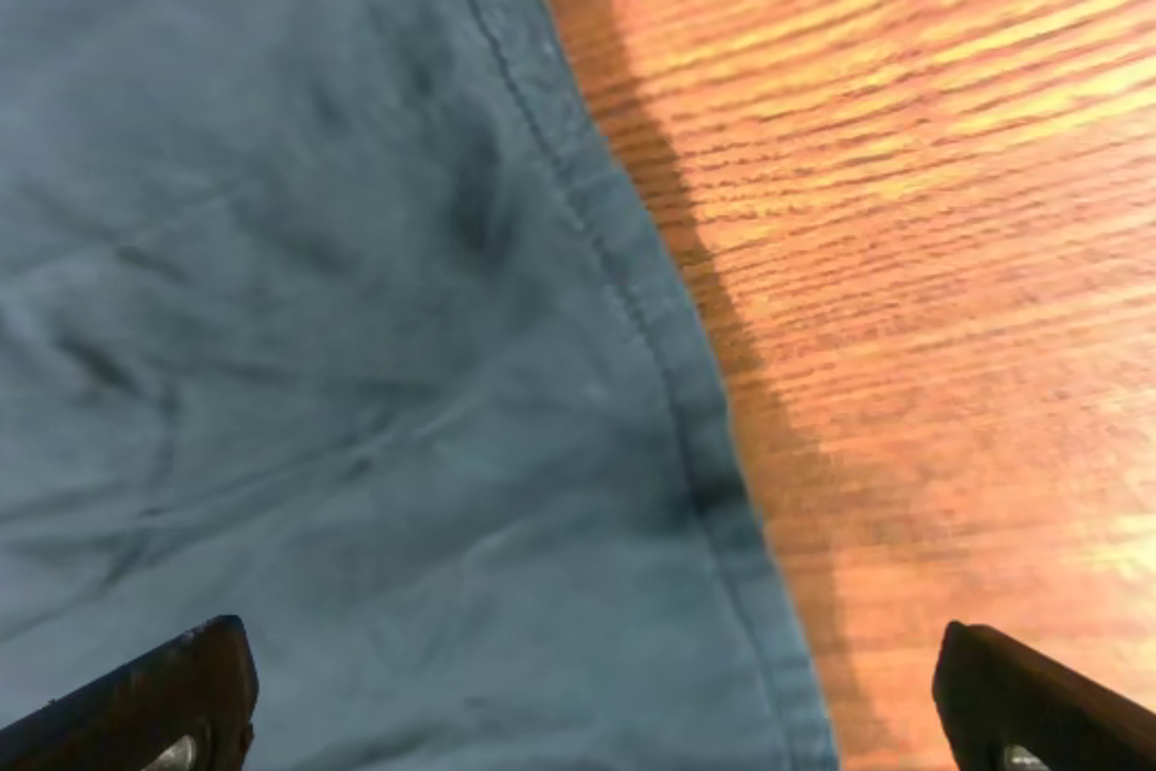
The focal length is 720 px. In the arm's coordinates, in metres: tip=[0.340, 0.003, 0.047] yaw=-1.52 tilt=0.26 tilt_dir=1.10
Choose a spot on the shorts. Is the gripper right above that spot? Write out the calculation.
Shorts: at (673, 396)
Spot straight below the gripper: (676, 473)
Offset right in the image ≈ -0.001 m
Offset up in the image ≈ 0.017 m
Image right, in the arm's axes = (cos(yaw), sin(yaw)) = (cos(-1.52), sin(-1.52)) = (0.051, -0.999)
Image up, in the arm's axes = (-sin(yaw), cos(yaw)) = (0.999, 0.051)
Move = offset right × image right + offset up × image up = -0.001 × (0.051, -0.999) + 0.017 × (0.999, 0.051) = (0.017, 0.002) m
Target = tip + move = (0.340, 0.003) + (0.017, 0.002) = (0.357, 0.005) m
Length of the move = √(0.017² + 0.002²) = 0.017 m
Lined up (within 0.02 m)? 0.017 < 0.02, so yes
